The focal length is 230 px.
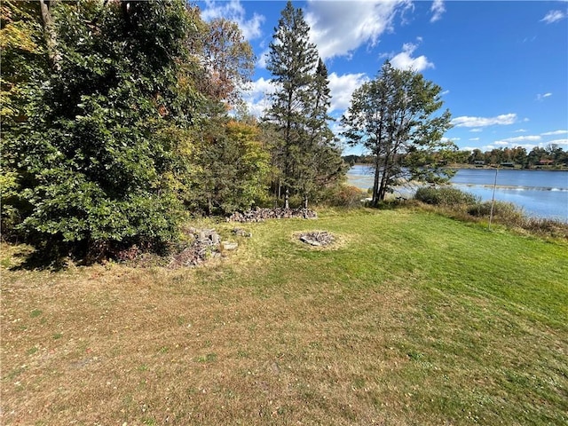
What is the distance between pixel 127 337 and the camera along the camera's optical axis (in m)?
3.54

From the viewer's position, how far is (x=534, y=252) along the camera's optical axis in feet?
27.2

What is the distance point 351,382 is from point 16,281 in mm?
6411

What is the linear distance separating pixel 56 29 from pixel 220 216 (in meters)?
7.87

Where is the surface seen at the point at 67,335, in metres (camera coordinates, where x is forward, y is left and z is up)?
(3.47, 3.24, -1.82)

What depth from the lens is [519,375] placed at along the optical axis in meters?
3.28

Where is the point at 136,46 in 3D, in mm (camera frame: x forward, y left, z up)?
(5004, 3185, 3586)

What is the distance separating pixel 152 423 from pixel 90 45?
21.2 feet

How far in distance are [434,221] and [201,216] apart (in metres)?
12.0

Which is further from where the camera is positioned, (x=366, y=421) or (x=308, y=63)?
(x=308, y=63)

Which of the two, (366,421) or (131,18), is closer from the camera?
(366,421)

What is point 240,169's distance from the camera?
11305 mm

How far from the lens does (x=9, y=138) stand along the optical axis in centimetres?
473

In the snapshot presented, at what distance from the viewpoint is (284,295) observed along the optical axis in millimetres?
5113

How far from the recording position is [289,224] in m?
11.0

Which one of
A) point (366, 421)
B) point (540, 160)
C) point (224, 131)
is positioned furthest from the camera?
point (540, 160)

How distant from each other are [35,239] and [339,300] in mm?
7900

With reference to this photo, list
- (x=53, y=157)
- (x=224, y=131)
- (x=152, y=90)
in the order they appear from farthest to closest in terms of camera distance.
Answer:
(x=224, y=131)
(x=152, y=90)
(x=53, y=157)

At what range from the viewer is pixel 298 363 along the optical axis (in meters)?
3.29

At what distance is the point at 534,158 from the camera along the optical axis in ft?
128

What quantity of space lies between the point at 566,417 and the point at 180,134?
9.66m

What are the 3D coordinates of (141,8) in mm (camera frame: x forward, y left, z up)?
(4871, 2989, 4292)

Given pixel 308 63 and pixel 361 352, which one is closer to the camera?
pixel 361 352
